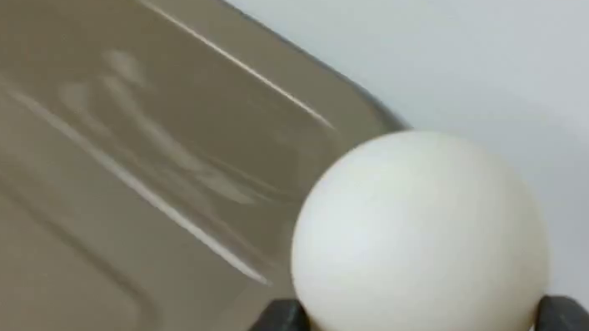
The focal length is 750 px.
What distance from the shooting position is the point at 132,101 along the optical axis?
0.28 m

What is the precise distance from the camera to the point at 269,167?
24.5cm

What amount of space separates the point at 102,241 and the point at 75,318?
30 mm

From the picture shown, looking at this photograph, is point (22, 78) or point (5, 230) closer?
point (5, 230)

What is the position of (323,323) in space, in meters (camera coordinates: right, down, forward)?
(0.005, 0.025, 0.118)

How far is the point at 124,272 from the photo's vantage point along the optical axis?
0.29 m

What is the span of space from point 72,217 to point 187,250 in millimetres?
46

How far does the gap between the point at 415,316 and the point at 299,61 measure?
11.3 centimetres

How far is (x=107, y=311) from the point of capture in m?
0.28

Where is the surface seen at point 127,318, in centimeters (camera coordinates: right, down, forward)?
(-5.8, 5.4, 27.6)

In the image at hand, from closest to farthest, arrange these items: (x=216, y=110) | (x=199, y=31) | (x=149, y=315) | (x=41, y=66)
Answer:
(x=199, y=31), (x=216, y=110), (x=149, y=315), (x=41, y=66)

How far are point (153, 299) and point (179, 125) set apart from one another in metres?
0.06

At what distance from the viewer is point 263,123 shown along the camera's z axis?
0.746 feet

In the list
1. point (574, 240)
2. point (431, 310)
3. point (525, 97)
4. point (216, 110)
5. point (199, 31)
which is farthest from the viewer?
point (216, 110)

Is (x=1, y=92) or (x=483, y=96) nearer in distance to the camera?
(x=483, y=96)

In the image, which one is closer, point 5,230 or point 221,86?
point 221,86

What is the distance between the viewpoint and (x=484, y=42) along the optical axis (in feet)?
0.53

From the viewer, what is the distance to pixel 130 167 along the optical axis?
30.9 centimetres

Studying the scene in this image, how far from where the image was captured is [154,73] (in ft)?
0.84

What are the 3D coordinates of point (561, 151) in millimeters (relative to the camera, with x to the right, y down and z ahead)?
(62, -3, 171)

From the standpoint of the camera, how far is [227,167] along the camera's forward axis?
0.884 ft
